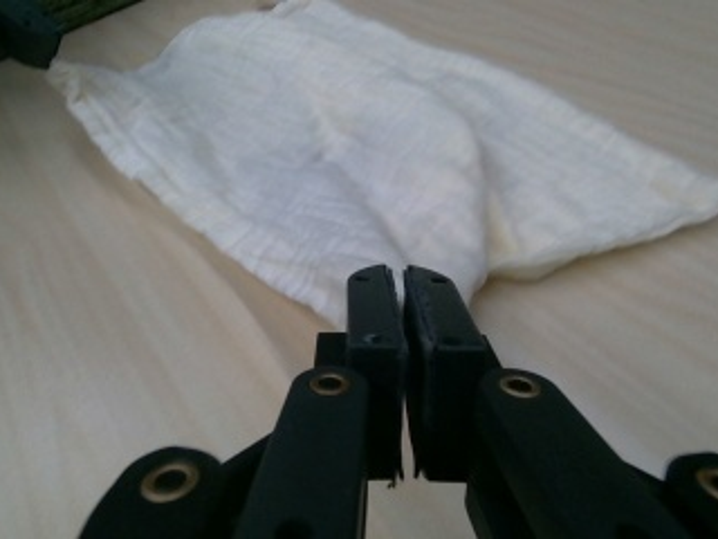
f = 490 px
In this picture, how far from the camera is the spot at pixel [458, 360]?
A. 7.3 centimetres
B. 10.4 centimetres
A
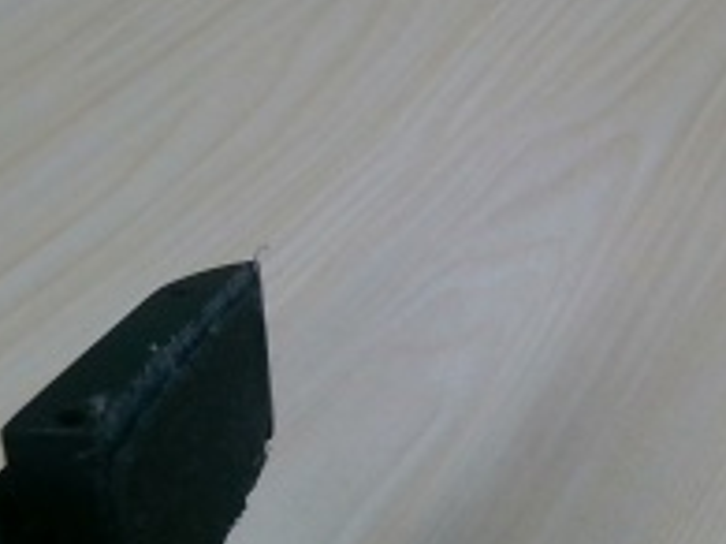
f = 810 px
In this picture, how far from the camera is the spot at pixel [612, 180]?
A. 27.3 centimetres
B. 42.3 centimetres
A
